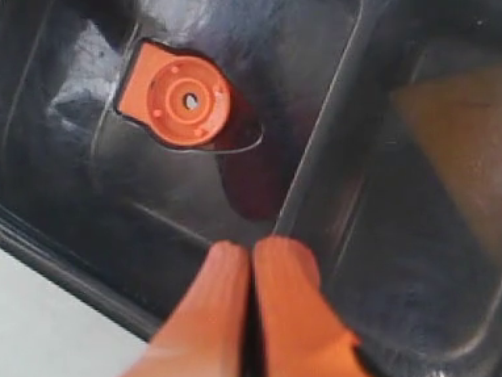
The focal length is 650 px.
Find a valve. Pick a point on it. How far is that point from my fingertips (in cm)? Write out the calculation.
Where the fingertips would meet: at (253, 288), depth ≈ 12.0 cm
Valve: at (178, 96), depth ≈ 22.9 cm
Ahead = object depth - fingertip depth = 22.9 - 12.0 = 10.9 cm
Right of the fingertips ≈ -2.7 cm
Down from the fingertips ≈ -3.9 cm
Distance = √(ahead² + right² + down²) = √(10.9² + (-2.7)² + (-3.9)²) = 11.9 cm
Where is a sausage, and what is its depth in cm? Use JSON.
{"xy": [256, 185], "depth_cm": 27.6}
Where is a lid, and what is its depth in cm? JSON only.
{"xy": [272, 66], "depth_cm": 28.0}
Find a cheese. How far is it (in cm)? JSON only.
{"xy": [482, 138], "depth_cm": 24.3}
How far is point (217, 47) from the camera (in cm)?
28.9
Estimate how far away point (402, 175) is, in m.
0.257
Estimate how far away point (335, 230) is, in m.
0.263
